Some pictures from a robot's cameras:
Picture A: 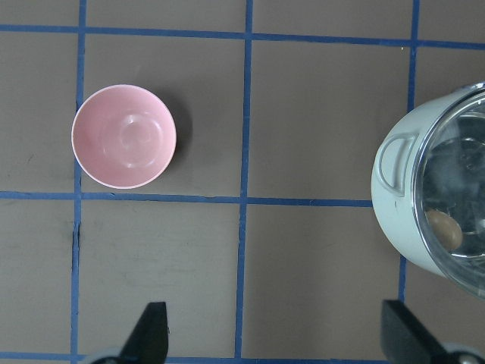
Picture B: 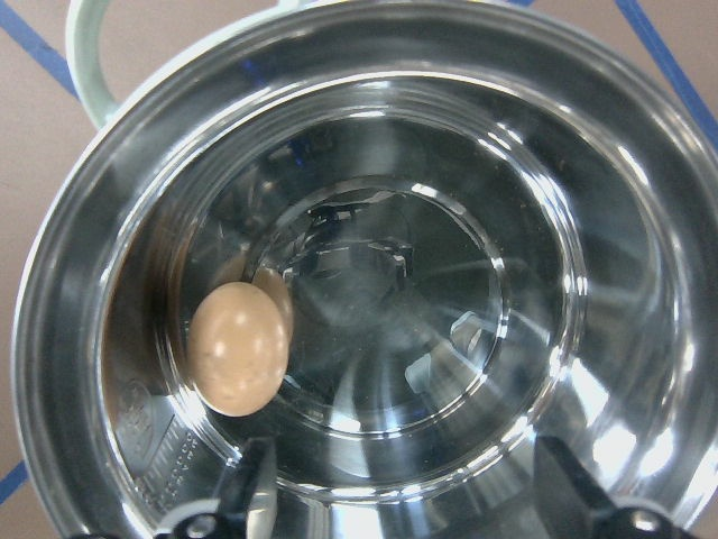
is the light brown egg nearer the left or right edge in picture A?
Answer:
right
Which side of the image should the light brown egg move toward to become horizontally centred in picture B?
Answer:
right
